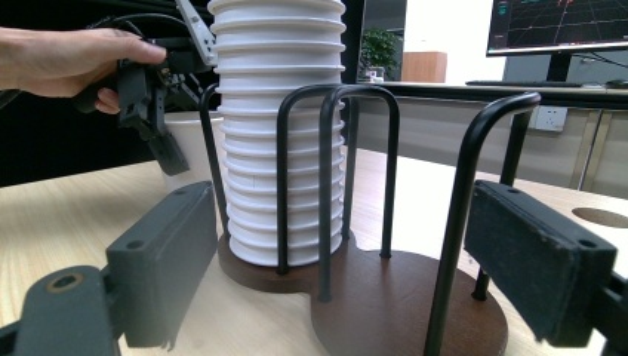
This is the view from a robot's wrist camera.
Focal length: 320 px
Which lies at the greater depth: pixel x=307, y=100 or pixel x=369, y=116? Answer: Pixel x=369, y=116.
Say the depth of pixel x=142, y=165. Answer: 51.0 cm.
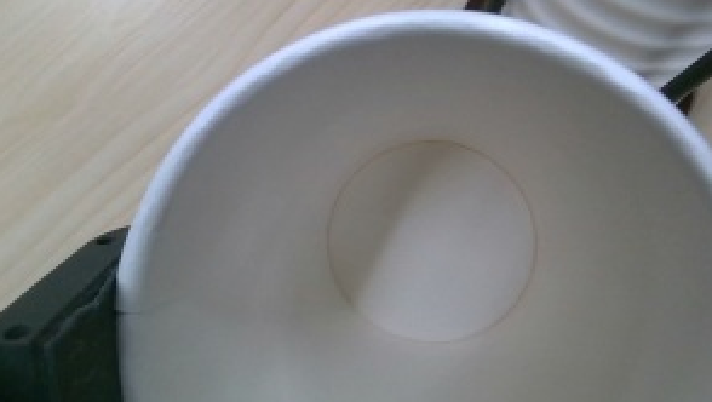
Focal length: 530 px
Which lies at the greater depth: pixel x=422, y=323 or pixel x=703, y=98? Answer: Pixel x=703, y=98.
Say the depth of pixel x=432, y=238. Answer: 13.4 cm.
